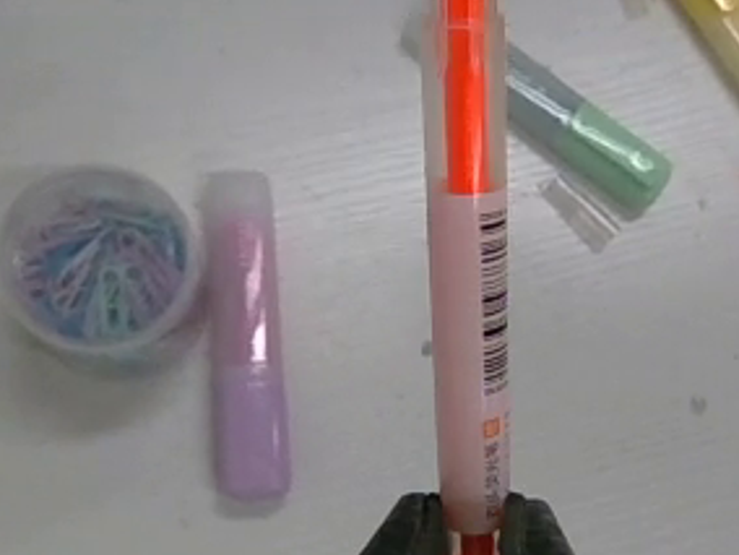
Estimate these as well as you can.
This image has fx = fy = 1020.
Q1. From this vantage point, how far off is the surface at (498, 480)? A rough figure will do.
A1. 5 inches.

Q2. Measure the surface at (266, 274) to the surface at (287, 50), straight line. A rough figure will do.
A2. 4 inches.

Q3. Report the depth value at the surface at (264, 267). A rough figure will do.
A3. 15 inches.

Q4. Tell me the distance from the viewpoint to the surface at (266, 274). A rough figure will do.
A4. 15 inches.

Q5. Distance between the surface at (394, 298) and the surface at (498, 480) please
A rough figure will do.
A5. 10 inches.

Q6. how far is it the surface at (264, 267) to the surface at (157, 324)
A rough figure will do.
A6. 2 inches.

